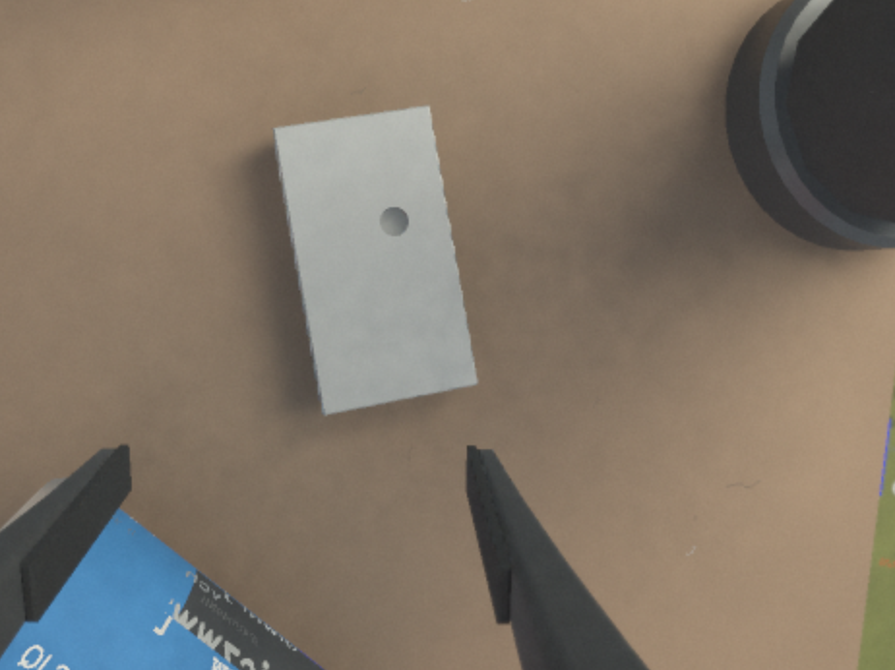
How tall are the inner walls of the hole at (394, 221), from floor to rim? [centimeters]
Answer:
0.4 centimeters.
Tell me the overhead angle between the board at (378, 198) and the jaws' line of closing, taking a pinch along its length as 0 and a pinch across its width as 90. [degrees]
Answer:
80 degrees.
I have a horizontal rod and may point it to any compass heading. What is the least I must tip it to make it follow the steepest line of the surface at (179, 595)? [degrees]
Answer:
74 degrees.
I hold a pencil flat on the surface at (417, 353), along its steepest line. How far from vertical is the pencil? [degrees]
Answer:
90 degrees.
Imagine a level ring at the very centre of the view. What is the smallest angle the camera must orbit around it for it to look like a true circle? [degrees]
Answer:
14 degrees.
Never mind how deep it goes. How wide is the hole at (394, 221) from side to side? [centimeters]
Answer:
0.8 centimeters.
